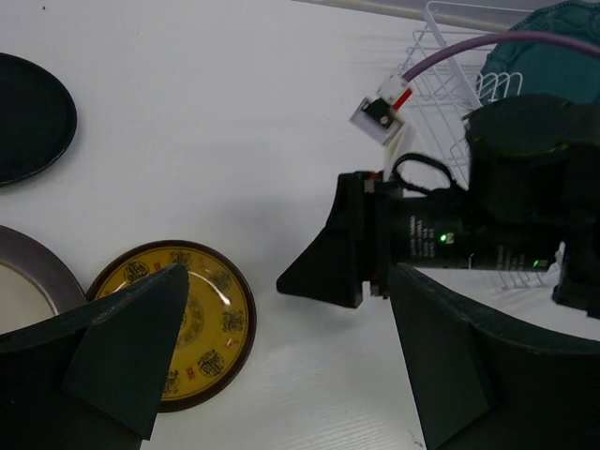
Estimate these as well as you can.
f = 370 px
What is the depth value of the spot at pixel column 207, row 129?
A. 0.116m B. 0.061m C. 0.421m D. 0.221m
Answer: C.
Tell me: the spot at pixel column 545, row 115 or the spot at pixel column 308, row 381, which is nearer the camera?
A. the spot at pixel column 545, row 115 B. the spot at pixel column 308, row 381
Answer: A.
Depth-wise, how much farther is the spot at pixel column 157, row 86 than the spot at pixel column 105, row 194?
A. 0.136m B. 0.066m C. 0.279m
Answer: B.
